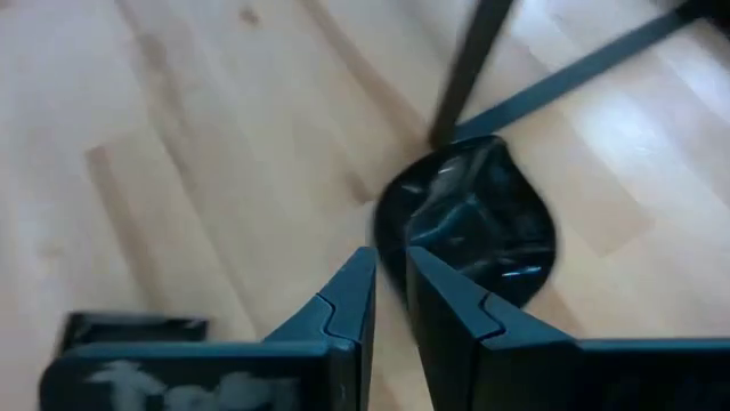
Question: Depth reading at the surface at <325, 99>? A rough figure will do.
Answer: The surface at <325, 99> sits about 231mm away.

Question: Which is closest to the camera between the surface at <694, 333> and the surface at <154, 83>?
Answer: The surface at <694, 333> is closest.

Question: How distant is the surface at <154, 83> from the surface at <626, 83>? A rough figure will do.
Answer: ~303mm

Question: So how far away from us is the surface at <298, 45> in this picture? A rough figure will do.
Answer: The surface at <298, 45> sits about 243mm away.

